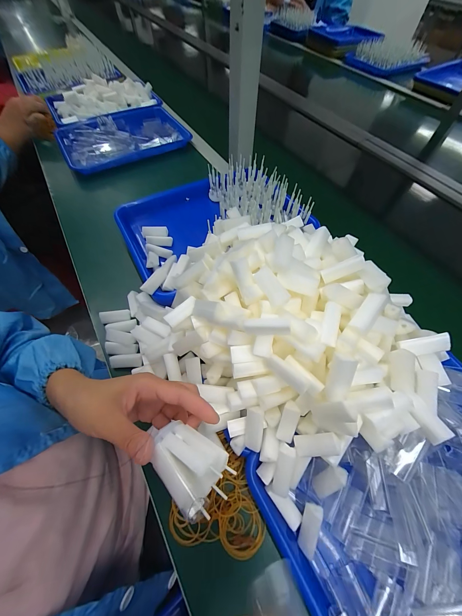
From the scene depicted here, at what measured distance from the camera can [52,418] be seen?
0.251 metres

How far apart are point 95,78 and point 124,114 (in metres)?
0.255

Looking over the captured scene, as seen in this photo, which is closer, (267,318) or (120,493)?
(267,318)

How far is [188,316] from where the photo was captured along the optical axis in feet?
0.948

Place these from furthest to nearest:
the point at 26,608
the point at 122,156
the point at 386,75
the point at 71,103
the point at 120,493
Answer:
the point at 386,75 > the point at 71,103 > the point at 122,156 > the point at 120,493 > the point at 26,608

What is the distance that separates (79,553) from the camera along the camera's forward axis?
237mm

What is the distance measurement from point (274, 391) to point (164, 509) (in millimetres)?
186

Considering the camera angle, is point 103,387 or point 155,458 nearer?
point 155,458

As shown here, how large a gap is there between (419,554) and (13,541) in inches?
14.43

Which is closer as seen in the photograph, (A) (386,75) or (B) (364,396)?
(B) (364,396)

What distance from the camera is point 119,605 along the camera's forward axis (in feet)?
0.866

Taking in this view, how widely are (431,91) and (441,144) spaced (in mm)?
241

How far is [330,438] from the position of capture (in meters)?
0.239

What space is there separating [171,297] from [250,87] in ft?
1.700

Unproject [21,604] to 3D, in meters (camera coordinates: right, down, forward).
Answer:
(-0.157, 0.221, 0.178)

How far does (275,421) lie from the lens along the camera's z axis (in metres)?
0.269

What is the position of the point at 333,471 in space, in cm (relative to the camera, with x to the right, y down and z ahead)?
(11.1, 17.8, 25.9)

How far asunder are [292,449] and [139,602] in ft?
0.986

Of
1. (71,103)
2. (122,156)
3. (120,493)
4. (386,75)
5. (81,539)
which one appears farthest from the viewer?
(386,75)

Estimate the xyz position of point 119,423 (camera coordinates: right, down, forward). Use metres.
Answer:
(-0.096, 0.099, 0.205)

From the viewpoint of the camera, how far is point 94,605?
0.226m

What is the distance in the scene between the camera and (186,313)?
289 mm

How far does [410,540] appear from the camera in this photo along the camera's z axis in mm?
244
